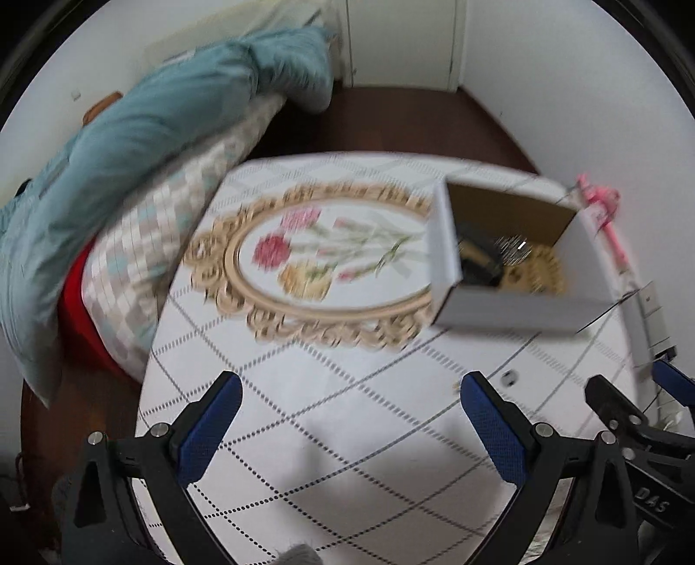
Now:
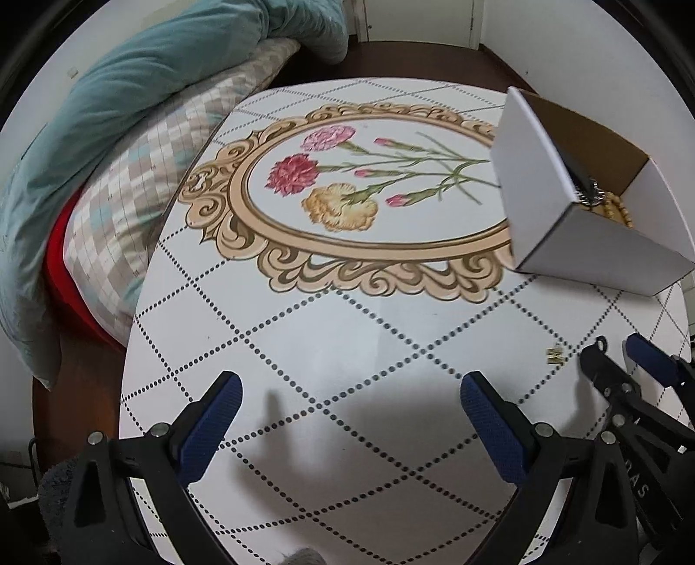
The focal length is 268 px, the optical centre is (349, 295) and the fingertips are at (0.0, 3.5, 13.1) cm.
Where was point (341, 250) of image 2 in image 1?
[304, 313]
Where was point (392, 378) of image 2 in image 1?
[335, 401]
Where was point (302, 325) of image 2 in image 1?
[277, 366]
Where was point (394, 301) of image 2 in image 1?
[338, 350]
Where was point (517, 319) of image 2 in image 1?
[428, 362]
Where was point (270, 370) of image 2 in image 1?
[256, 395]
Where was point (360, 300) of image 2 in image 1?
[315, 350]
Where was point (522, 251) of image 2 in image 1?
[434, 311]
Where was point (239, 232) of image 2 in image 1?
[233, 295]
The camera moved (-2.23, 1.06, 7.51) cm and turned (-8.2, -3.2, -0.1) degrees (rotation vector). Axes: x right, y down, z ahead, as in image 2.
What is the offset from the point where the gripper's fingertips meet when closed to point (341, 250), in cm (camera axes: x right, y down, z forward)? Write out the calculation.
Match in image 1: (304, 313)
Lens distortion: small
Corrected for the turn = (304, 313) rotated by (8.2, 3.2, 0.1) degrees = (319, 275)
Parallax in y = 275 - 250 = 25 px
Pixels from centre = 275 - 295 = -20 px
Depth = (focal length · move down - pixels from centre · move ahead) / parallax = (268 · 1.06 - (-20) · 7.51) / 25 = (284.08 - (-150.2)) / 25 = 434.28 / 25 = 17.4 cm
Right of the camera = (x - centre x) · depth / focal length = (341 - 349) · 17.4 / 268 = -0.5 cm
Down from the camera = (y - centre y) · depth / focal length = (250 - 295) · 17.4 / 268 = -2.9 cm
From the fingertips = (right, down, depth) - fingertips = (-0.5, -2.9, 17.4) - (0.0, 3.5, 13.1) = (-0.5, -6.4, 4.3) cm
Between the fingers? no
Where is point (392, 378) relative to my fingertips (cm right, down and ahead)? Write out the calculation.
Match in image 1: (335, 401)
Lens distortion: small
Corrected for the turn = (335, 401) rotated by (8.2, 3.2, 0.1) degrees = (350, 359)
Parallax in x = 350 - 392 = -42 px
Pixels from centre = 350 - 349 = 1 px
Depth = (focal length · move right - pixels from centre · move ahead) / parallax = (268 · (-2.23) - 1 · 7.51) / (-42) = (-597.64 - 7.51) / (-42) = -605.15 / (-42) = 14.4 cm
Right of the camera ≈ 2.4 cm
Down from the camera ≈ 4.6 cm
From the fingertips = (right, down, depth) - fingertips = (2.4, 4.6, 14.4) - (0.0, 3.5, 13.1) = (2.4, 1.1, 1.3) cm
Between the fingers? maybe
